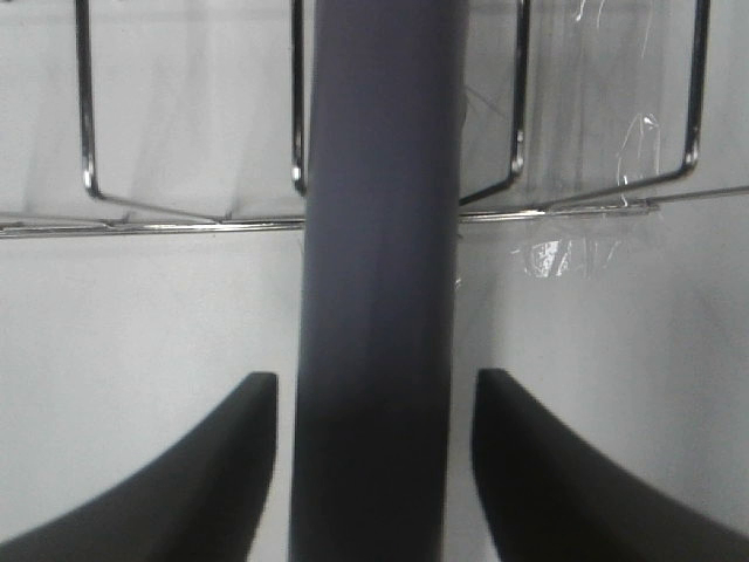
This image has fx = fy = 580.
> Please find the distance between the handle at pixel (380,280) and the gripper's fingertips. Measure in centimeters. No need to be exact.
3 cm.
